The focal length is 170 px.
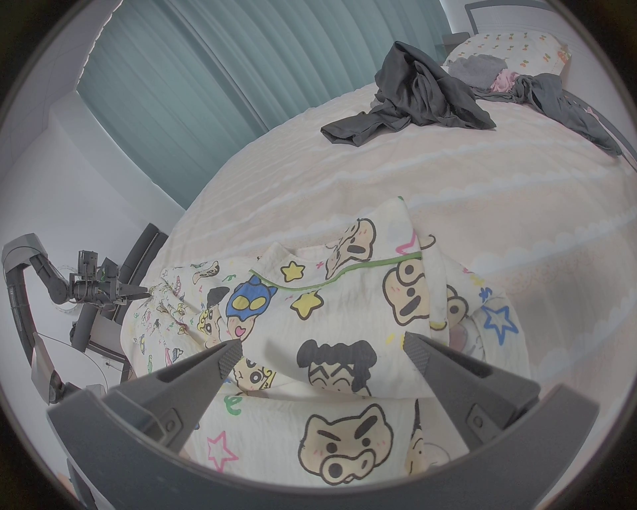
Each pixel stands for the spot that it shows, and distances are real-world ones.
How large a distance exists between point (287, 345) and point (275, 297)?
42 mm

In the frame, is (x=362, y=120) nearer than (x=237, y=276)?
No

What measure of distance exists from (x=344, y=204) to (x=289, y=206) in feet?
0.293

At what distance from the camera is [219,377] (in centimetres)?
6.5

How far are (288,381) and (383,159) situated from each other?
26.6 cm

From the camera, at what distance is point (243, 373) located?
4.38 inches

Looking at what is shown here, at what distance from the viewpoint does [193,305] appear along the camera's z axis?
20.5cm

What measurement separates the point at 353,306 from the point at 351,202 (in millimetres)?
127

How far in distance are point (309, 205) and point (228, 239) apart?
0.555 ft

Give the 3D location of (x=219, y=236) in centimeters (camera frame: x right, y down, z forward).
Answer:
(-20.3, -3.9, 32.1)

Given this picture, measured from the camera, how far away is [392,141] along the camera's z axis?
22.4cm

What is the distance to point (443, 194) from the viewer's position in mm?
137

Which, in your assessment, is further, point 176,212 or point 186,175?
point 176,212

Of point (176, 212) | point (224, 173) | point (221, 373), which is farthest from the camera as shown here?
point (176, 212)

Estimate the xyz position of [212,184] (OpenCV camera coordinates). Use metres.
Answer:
(-0.591, -0.399, 0.824)

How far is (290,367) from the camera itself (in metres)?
0.093

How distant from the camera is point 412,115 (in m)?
0.220

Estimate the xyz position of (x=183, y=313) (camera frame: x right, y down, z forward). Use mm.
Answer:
(-186, 80, 191)

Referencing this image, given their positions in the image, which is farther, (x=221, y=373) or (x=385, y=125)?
(x=385, y=125)

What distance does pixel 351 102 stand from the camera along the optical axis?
1.744ft

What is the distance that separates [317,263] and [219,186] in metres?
0.715

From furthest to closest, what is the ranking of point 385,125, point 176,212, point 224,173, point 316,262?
1. point 176,212
2. point 224,173
3. point 385,125
4. point 316,262

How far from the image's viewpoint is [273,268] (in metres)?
0.156
